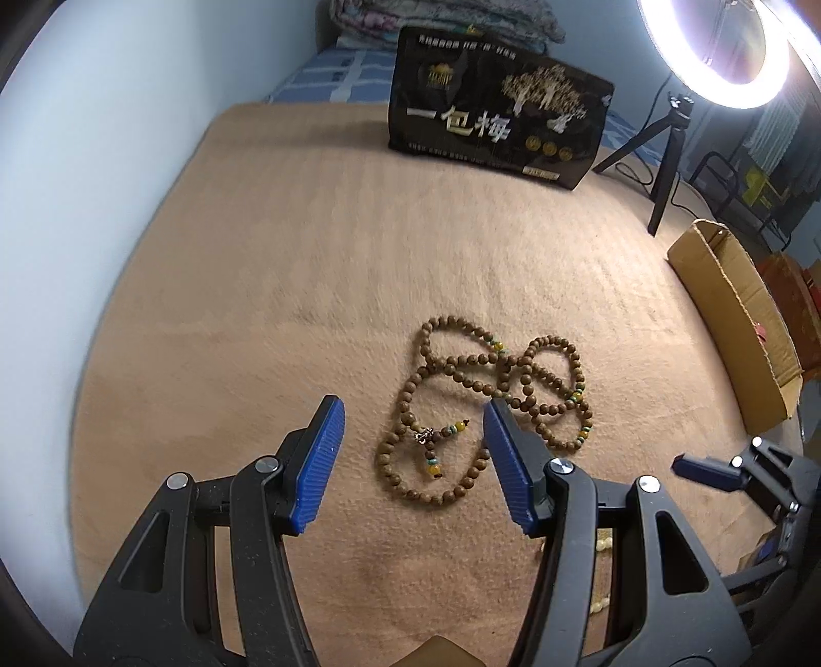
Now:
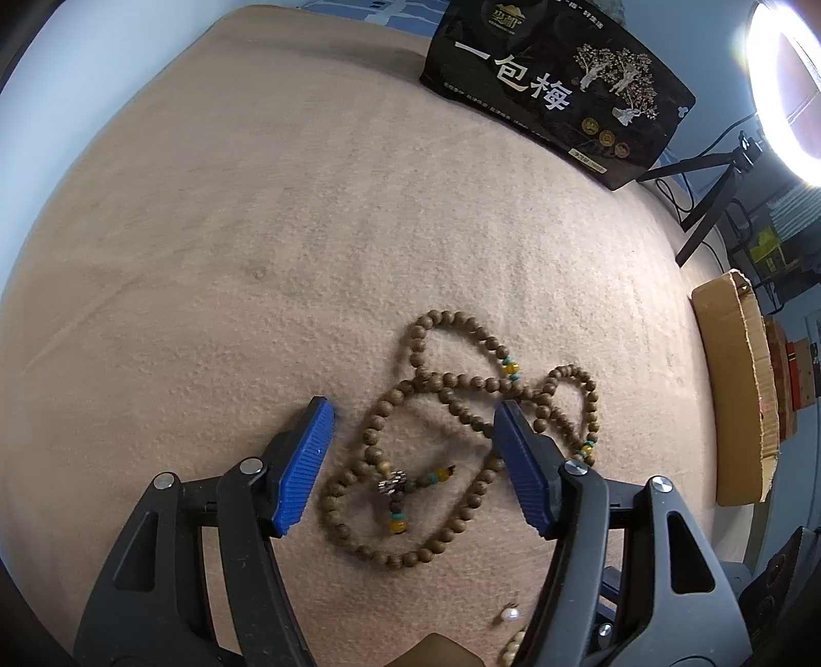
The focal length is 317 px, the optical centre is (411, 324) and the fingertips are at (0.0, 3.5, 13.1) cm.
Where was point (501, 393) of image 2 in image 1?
[492, 364]
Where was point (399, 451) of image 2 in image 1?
[426, 415]
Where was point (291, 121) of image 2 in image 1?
[297, 206]
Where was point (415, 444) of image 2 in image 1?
[437, 408]
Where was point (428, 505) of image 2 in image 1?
[455, 452]
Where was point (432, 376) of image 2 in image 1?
[438, 360]
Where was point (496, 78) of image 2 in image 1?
[446, 130]
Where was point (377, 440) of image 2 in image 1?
[409, 408]
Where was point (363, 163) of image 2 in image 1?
[361, 227]
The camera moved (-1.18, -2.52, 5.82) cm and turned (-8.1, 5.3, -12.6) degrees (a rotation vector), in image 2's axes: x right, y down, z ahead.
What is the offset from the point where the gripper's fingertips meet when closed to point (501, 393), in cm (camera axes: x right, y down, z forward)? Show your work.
In image 1: (492, 364)
Lens distortion: small
Without the rotation = (492, 364) rotated by (8.1, -5.3, 12.6) degrees = (455, 332)
Disparity in y = 332 − 393 = -61 px
Pixels from centre = 332 − 324 = 8 px
Depth = (focal length × move down − pixels from centre × move ahead) / disparity = (317 × (-2.52) − 8 × 5.82) / (-61) = (-798.84 − 46.56) / (-61) = -845.4 / (-61) = 13.9 cm
Right of the camera ≈ 4.1 cm
Down from the camera ≈ 3.2 cm
From the fingertips = (right, down, depth) − fingertips = (4.1, 3.2, 13.9) − (0.0, 3.5, 13.1) = (4.1, -0.3, 0.8) cm
If I closed now, would that point be between the fingertips? maybe
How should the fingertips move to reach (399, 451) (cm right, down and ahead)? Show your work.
In image 1: (426, 415)
Lens distortion: small
Without the rotation = (426, 415) rotated by (8.1, -5.3, 12.6) degrees = (382, 366)
Disparity in y = 366 − 451 = -85 px
Pixels from centre = 366 − 324 = 42 px
Depth = (focal length × move down − pixels from centre × move ahead) / disparity = (317 × (-2.52) − 42 × 5.82) / (-85) = (-798.84 − 244.44) / (-85) = -1043.28 / (-85) = 12.3 cm
Right of the camera ≈ -0.5 cm
Down from the camera ≈ 5.2 cm
From the fingertips = (right, down, depth) − fingertips = (-0.5, 5.2, 12.3) − (0.0, 3.5, 13.1) = (-0.5, 1.7, -0.8) cm
If I closed now, would that point be between the fingertips? maybe
